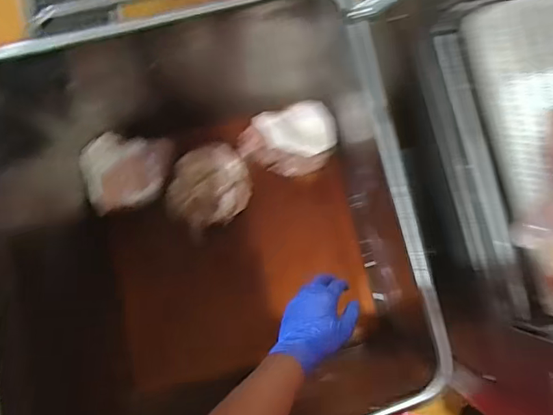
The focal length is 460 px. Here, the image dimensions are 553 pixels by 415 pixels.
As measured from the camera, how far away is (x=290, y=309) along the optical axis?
0.65m

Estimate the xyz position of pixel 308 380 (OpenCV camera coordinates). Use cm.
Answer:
(6.2, 32.9, 88.3)

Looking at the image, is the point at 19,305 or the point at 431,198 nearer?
the point at 19,305

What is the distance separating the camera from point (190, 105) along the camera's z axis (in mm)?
1305

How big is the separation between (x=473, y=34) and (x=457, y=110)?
0.324 feet

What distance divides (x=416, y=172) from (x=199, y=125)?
0.69 metres

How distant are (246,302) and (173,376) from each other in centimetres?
23.6

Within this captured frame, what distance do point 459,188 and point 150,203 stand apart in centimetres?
73.9

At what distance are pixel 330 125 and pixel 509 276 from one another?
630 mm

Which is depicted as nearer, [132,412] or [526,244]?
[526,244]

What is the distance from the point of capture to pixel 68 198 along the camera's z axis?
1023mm

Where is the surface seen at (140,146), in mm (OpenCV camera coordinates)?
(-325, -148, 1119)

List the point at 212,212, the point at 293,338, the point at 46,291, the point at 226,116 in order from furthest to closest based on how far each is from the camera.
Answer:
the point at 226,116
the point at 212,212
the point at 46,291
the point at 293,338

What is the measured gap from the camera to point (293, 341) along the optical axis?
0.60 m

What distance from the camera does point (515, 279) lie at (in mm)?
573

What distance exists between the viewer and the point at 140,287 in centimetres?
106.1

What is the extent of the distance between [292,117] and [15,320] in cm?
70.3

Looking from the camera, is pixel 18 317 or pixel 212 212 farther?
pixel 212 212

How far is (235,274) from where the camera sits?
45.52 inches

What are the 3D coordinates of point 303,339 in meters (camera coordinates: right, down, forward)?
(0.035, 0.168, 0.590)

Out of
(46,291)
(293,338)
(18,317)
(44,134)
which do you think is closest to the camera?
(293,338)

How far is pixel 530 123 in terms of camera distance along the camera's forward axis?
1.716 ft

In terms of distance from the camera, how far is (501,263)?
0.58 metres
